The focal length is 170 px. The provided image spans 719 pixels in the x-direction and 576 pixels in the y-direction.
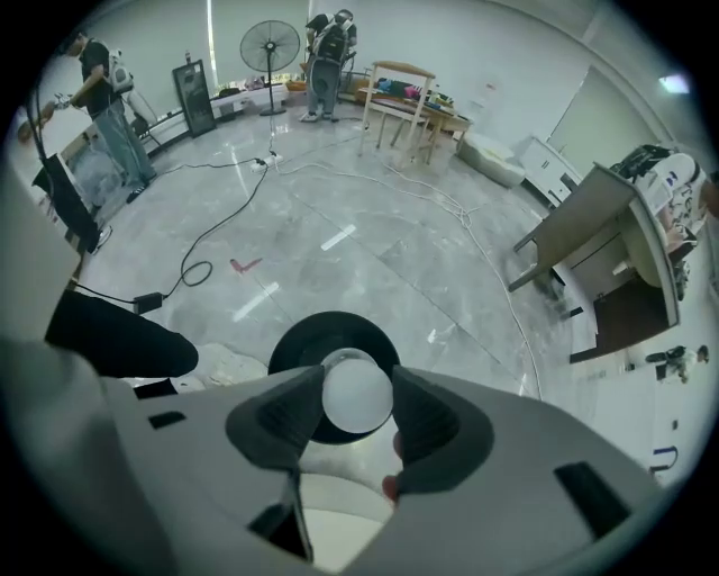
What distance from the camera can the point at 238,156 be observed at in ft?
3.130

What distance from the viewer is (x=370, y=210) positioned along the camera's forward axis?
80.0 centimetres

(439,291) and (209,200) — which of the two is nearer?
(439,291)

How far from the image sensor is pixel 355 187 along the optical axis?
0.883 m

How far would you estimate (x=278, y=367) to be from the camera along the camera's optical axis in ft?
0.861

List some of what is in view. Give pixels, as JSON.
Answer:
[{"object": "clear plastic bottle", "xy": [358, 396]}, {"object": "black trash bin", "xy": [293, 339]}]

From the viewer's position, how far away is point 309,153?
103.7 cm

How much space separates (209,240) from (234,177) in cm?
55.1

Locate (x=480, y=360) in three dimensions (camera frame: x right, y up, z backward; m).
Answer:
(0.462, -0.288, -0.525)

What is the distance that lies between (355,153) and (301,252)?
40.64 inches

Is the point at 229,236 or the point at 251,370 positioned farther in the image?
the point at 229,236

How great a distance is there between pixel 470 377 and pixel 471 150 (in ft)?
7.322

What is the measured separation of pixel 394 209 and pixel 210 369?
38.89 inches

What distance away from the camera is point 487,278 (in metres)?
0.715

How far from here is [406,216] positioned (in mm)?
822

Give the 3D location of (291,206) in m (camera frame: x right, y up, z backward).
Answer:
(-0.321, 0.376, -0.744)

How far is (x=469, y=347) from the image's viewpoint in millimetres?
545
